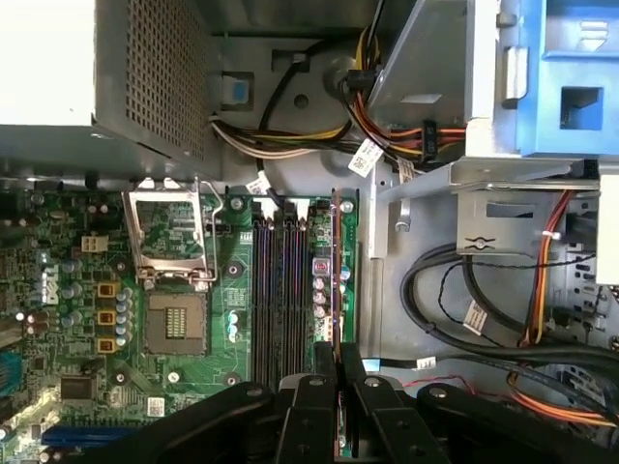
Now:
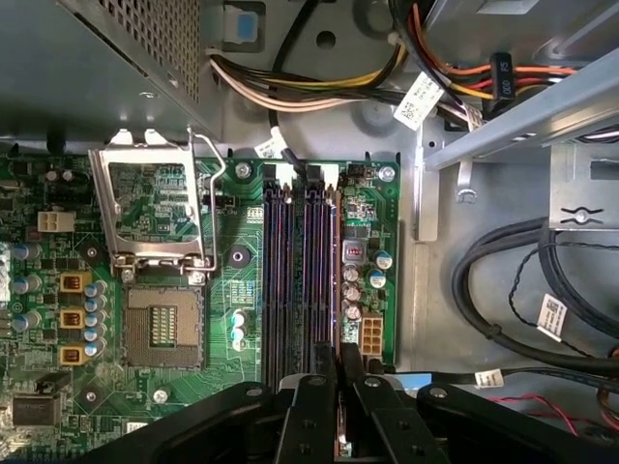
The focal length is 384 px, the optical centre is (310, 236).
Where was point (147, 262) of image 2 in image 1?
[164, 274]
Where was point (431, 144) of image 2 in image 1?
[382, 183]
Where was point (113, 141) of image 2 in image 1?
[140, 186]
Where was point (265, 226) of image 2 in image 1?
[254, 247]
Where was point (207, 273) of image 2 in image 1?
[209, 282]
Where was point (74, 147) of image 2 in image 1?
[107, 184]
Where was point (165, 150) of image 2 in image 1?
[179, 192]
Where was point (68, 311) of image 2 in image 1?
[103, 312]
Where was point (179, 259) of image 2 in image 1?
[188, 272]
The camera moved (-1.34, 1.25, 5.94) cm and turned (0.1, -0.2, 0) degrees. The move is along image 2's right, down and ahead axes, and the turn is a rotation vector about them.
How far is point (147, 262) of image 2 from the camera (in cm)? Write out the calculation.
Match in image 1: (164, 274)
Lens distortion: small
Corrected for the turn = (164, 274) rotated by (-0.1, 0.2, 0) degrees = (166, 275)
Shift in x = 166 - 147 = 19 px
Pixels from centre = 166 - 310 = -144 px
Depth = (focal length × move right - pixels from centre × move ahead) / shift = (384 × (-1.34) - (-144) × 5.94) / 19 = (-514.56 - (-855.36)) / 19 = 340.8 / 19 = 17.9 cm
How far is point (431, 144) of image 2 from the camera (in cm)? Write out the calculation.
Match in image 1: (382, 183)
Lens distortion: small
Corrected for the turn = (382, 183) rotated by (-0.1, 0.2, 0) degrees = (383, 184)
Shift in x = 383 - 431 = -48 px
Pixels from centre = 383 - 310 = 73 px
Depth = (focal length × move right - pixels from centre × move ahead) / shift = (384 × (-1.34) - 73 × 5.94) / (-48) = (-514.56 - 433.62) / (-48) = -948.18 / (-48) = 19.8 cm
